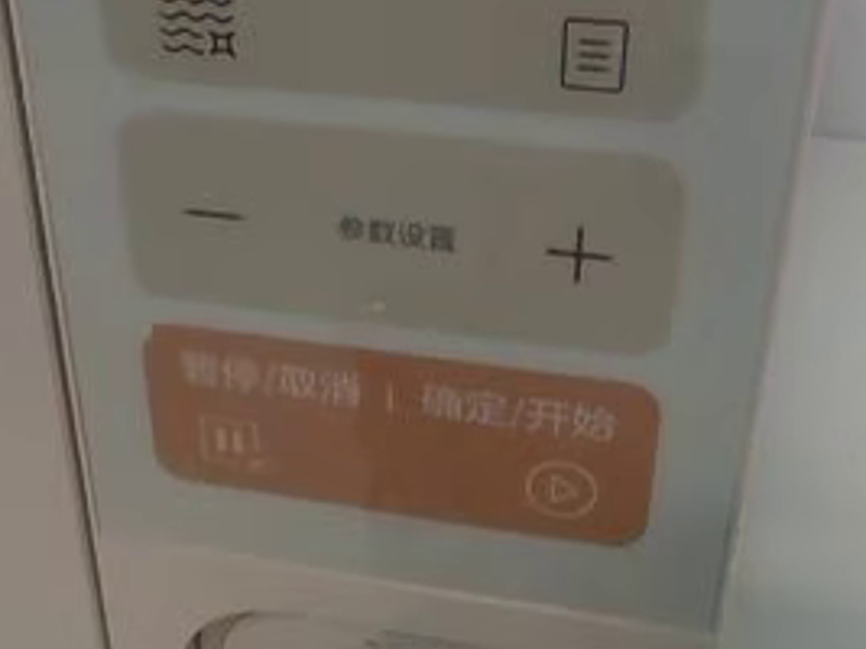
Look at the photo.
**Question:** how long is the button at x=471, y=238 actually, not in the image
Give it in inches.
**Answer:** 2.3 in

